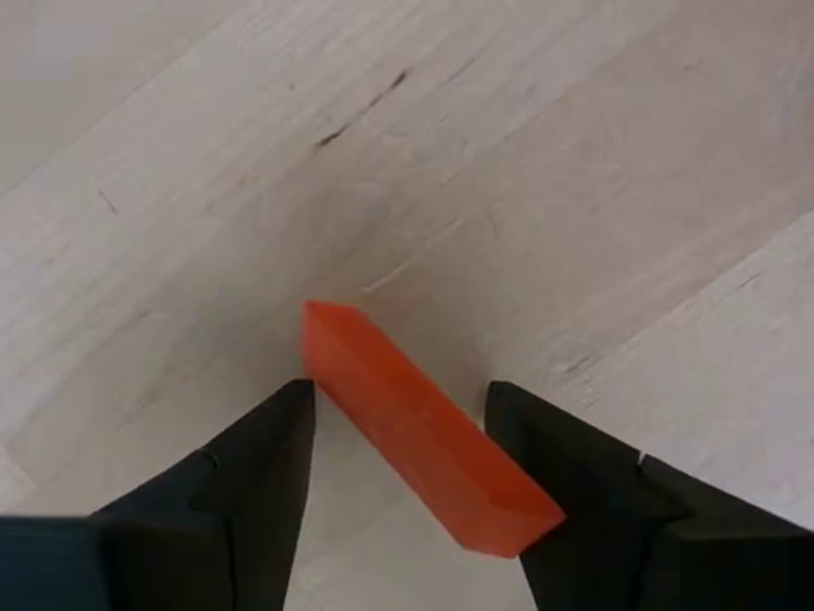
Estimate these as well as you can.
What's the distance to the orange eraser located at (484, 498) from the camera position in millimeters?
71 millimeters
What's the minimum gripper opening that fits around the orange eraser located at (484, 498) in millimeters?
13 millimeters
